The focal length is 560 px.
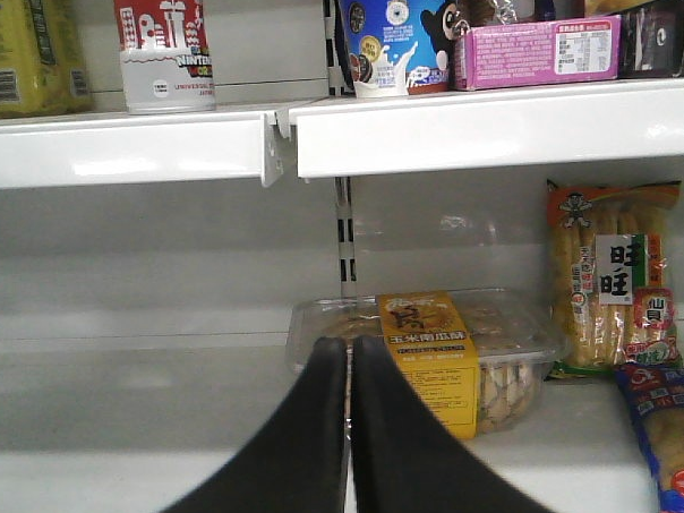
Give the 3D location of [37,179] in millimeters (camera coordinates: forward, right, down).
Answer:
(287, -155, -39)

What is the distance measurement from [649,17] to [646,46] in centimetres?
1.5

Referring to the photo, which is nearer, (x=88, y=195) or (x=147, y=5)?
(x=147, y=5)

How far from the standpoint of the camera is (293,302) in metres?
0.682

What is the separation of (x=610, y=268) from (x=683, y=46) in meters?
0.340

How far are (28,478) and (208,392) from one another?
0.176m

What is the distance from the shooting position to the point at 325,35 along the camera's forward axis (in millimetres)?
590

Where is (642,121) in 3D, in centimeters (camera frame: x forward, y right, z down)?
(23.5, 12.7, -5.7)

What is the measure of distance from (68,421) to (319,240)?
0.321 metres

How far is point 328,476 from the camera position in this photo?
0.069 m

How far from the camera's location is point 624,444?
47.0cm

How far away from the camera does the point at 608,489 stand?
42.2cm

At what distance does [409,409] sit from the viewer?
0.087 metres

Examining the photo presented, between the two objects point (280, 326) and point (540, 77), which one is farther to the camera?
point (280, 326)

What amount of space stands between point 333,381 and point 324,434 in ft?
0.053

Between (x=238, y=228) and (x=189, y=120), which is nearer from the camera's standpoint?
(x=189, y=120)

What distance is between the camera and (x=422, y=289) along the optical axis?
2.165 ft

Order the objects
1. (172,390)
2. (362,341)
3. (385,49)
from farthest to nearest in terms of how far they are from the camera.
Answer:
(172,390), (385,49), (362,341)

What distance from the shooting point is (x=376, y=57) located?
0.362m

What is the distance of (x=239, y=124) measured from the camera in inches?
10.82

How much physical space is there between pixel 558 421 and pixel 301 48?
1.477ft

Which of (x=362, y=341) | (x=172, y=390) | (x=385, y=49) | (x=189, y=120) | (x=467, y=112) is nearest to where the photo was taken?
(x=362, y=341)

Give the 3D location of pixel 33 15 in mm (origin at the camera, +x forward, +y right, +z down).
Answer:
(505, -279, -219)
